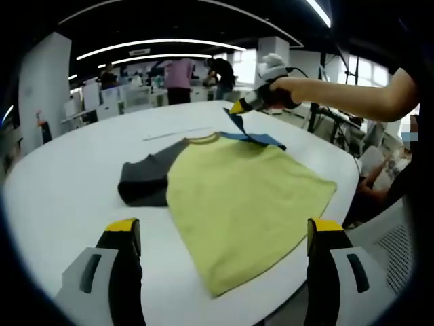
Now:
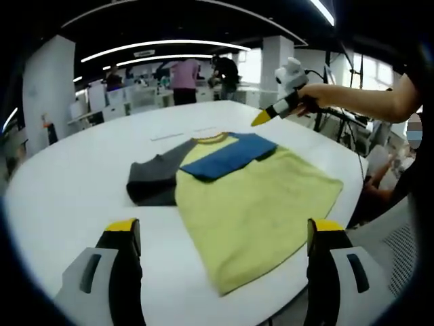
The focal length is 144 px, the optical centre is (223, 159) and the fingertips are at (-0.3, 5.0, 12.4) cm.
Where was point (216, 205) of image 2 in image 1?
[208, 206]
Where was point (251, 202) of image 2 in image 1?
[242, 203]
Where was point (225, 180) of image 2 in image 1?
[217, 181]
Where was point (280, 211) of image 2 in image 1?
[272, 213]
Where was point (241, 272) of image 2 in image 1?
[233, 274]
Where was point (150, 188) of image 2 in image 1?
[142, 188]
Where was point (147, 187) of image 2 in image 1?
[139, 188]
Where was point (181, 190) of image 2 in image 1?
[172, 191]
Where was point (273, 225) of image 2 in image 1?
[265, 227]
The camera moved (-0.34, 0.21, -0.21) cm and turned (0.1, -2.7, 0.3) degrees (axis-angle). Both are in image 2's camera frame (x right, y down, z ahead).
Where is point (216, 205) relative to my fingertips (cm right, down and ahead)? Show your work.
Match in image 1: (208, 206)
Lens distortion: small
Without the rotation = (208, 206) rotated by (-0.1, 2.7, -0.3) degrees = (215, 206)
Disparity in x = 215 - 216 = -1 px, too small to triangulate
Depth: about 24.7 cm
Right of the camera: about -1.2 cm
Down from the camera: about 8.1 cm
Offset = (right, down, depth) - fingertips = (-1.2, 8.1, 24.7) - (-0.3, 5.0, 12.4) = (-0.9, 3.1, 12.3) cm
If I closed now, would that point be between the fingertips? no
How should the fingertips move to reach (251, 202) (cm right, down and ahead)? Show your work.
Match in image 1: (242, 203)
Lens distortion: small
Without the rotation = (242, 203) rotated by (-0.1, 2.7, -0.3) degrees = (249, 203)
Disparity in x = 249 - 251 = -2 px, too small to triangulate
Depth: about 25.6 cm
Right of the camera: about 5.2 cm
Down from the camera: about 7.9 cm
Offset = (right, down, depth) - fingertips = (5.2, 7.9, 25.6) - (-0.3, 5.0, 12.4) = (5.5, 2.9, 13.2) cm
If I closed now, would that point be between the fingertips? no
